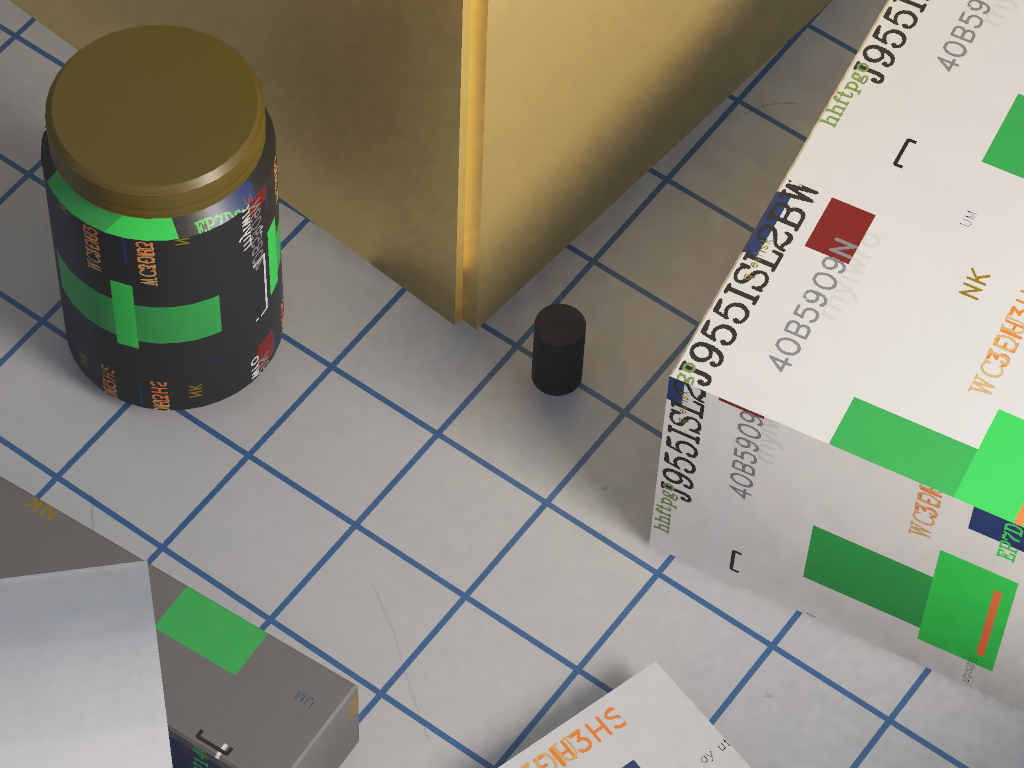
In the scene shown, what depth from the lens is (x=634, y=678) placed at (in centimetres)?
100.4

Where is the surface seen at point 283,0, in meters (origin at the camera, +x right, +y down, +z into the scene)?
(-0.070, -0.117, 1.030)

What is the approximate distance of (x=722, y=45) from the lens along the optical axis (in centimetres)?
111.7

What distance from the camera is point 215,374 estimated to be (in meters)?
1.053

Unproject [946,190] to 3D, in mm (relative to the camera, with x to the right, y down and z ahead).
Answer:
(130, -58, 1008)

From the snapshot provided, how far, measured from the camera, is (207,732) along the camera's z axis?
0.967 metres

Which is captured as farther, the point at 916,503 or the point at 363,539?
the point at 363,539

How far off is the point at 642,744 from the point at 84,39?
32.5 cm

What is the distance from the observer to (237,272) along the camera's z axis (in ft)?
3.338

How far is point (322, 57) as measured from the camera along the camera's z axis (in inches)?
40.81

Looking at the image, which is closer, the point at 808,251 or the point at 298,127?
the point at 808,251

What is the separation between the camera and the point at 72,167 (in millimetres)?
980

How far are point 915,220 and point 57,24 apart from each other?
32.0 cm

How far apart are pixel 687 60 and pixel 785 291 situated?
141 millimetres

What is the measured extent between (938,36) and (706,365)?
14.6 centimetres

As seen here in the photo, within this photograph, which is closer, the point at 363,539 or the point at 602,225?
the point at 363,539

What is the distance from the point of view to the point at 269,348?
1069mm
